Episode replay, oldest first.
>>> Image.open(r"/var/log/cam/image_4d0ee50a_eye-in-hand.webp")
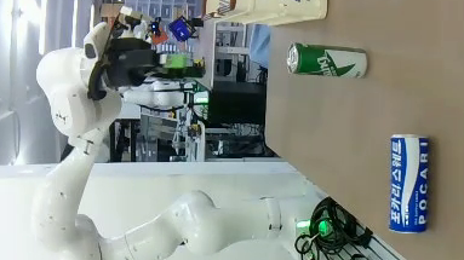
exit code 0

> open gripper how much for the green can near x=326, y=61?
0.052 m
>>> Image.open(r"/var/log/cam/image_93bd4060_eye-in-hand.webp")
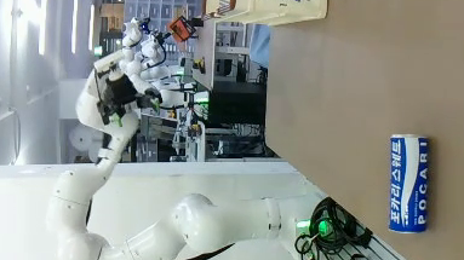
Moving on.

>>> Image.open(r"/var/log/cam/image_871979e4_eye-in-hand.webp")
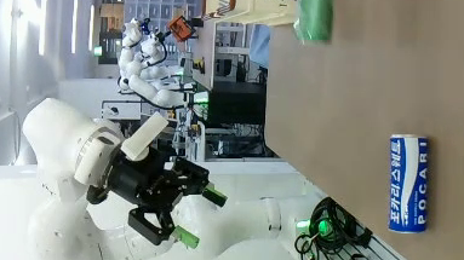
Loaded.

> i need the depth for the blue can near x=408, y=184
0.566 m
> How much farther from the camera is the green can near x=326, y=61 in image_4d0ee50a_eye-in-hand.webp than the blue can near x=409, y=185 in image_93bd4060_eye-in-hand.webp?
0.155 m
